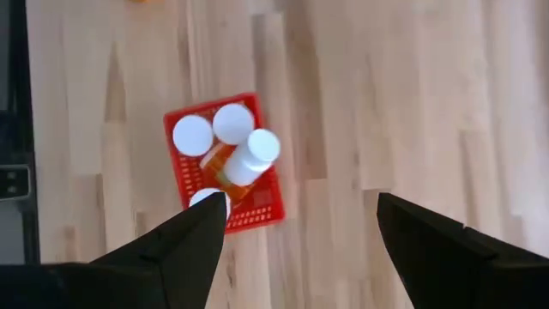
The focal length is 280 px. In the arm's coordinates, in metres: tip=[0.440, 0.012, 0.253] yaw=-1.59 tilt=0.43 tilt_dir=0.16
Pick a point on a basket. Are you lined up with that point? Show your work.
Basket: at (258, 213)
Spot straight below the gripper: (302, 180)
Offset right in the picture ≈ -0.051 m
Offset up in the picture ≈ -0.036 m
Picture right, in the arm's axes = (cos(yaw), sin(yaw)) = (cos(-1.59), sin(-1.59)) = (-0.019, -1.000)
Picture up, in the arm's axes = (-sin(yaw), cos(yaw)) = (1.000, -0.019)
Move = offset right × picture right + offset up × picture up = -0.051 × (-0.019, -1.000) + (-0.036) × (1.000, -0.019) = (-0.035, 0.052) m
Target = tip + move = (0.440, 0.012) + (-0.035, 0.052) = (0.405, 0.064) m
Length of the move = √((-0.035)² + 0.052²) = 0.063 m
Lined up (within 0.02 m)? 0.063 ≥ 0.02, so no
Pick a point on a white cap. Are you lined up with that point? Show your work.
White cap: at (193, 133)
Spot straight below the gripper: (302, 180)
Offset right in the picture ≈ -0.120 m
Offset up in the picture ≈ 0.055 m
Picture right, in the arm's axes = (cos(yaw), sin(yaw)) = (cos(-1.59), sin(-1.59)) = (-0.019, -1.000)
Picture up, in the arm's axes = (-sin(yaw), cos(yaw)) = (1.000, -0.019)
Move = offset right × picture right + offset up × picture up = -0.120 × (-0.019, -1.000) + 0.055 × (1.000, -0.019) = (0.057, 0.119) m
Target = tip + move = (0.440, 0.012) + (0.057, 0.119) = (0.497, 0.131) m
Length of the move = √(0.057² + 0.119²) = 0.132 m
Lined up (within 0.02 m)? 0.132 ≥ 0.02, so no
